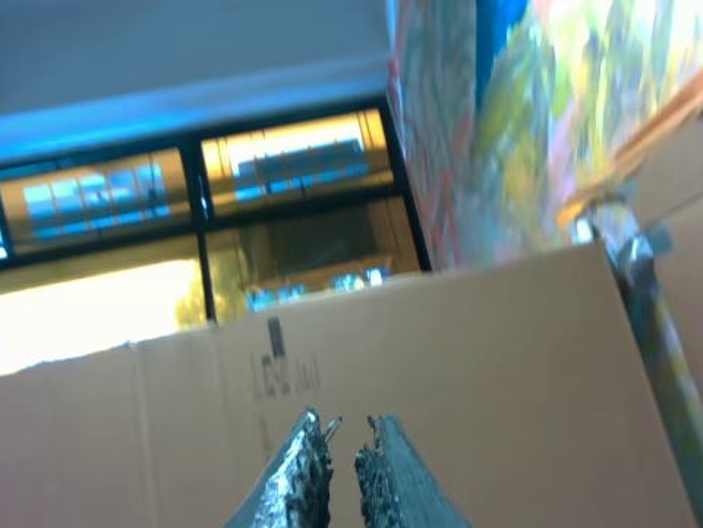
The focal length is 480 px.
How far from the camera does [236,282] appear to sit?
300.5 centimetres

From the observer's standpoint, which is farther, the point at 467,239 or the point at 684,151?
the point at 467,239

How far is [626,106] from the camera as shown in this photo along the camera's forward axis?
754 millimetres

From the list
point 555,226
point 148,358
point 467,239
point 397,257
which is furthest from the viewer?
point 397,257

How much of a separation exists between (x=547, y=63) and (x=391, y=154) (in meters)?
2.114

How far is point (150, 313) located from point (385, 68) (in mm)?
2080

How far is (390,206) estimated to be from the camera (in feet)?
10.015

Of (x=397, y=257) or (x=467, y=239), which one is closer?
(x=467, y=239)

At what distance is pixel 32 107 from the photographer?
2.596 metres

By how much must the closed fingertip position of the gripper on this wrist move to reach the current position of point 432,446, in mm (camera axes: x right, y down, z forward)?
(127, 251, 649)

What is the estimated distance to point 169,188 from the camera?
3.123 meters

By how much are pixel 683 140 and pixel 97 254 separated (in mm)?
3219

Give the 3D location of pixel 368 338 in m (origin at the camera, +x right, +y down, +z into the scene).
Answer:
(0.028, 0.124, 0.798)

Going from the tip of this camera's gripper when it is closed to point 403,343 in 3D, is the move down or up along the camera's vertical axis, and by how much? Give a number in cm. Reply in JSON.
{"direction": "down", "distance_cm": 9.8}

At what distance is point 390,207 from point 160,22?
5.577ft

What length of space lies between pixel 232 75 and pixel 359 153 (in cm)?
91.8

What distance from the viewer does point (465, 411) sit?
75.4 centimetres

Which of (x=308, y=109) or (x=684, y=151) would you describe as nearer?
(x=684, y=151)

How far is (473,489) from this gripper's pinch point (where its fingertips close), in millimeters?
725

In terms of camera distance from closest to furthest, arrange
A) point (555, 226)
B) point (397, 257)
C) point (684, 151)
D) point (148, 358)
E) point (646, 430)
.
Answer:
point (684, 151) → point (646, 430) → point (148, 358) → point (555, 226) → point (397, 257)

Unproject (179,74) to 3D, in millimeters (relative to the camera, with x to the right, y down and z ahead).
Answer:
(-947, -1044, 2610)

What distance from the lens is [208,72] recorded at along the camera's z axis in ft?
8.557

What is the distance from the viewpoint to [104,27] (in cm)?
266.1

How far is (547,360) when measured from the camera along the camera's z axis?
2.509 feet

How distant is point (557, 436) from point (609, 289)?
0.256 meters

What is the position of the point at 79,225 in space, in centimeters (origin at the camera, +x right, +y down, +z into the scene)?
(-176.9, -25.3, 309.6)

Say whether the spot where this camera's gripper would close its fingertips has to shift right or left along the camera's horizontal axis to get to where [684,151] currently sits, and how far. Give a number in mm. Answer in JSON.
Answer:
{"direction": "right", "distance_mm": 462}
